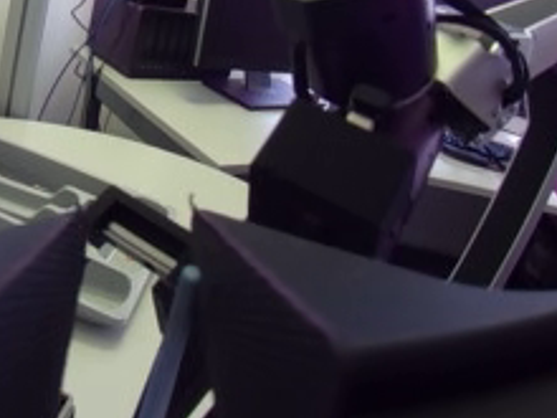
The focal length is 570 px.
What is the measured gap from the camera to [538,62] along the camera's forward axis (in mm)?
339

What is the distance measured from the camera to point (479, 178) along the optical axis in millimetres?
1535

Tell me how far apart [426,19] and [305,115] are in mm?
68

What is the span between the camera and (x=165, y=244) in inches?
8.25

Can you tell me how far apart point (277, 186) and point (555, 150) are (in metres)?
0.35

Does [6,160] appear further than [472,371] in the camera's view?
Yes

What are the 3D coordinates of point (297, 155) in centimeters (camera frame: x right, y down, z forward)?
(0.6, -1.6, 17.1)

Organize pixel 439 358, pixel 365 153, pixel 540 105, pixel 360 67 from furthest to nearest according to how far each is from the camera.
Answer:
1. pixel 540 105
2. pixel 360 67
3. pixel 365 153
4. pixel 439 358

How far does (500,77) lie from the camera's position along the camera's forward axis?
260 mm

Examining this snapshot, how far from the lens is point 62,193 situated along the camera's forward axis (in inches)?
29.44

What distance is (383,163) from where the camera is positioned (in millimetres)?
172

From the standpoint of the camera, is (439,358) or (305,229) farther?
(305,229)

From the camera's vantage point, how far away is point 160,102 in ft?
4.47

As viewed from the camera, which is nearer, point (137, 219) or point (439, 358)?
point (439, 358)

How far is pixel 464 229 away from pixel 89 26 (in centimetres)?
192.1

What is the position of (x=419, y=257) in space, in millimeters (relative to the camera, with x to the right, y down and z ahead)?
(650, 239, 2603)

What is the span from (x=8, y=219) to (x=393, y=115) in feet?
1.81

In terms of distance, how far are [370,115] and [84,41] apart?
1.53 metres

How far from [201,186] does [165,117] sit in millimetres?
345

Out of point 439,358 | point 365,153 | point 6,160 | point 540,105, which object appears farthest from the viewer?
point 6,160

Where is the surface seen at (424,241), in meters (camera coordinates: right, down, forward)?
(0.687, 0.175, 2.657)

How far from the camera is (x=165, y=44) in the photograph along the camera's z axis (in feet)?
4.83

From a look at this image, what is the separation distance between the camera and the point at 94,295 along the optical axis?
2.124 feet
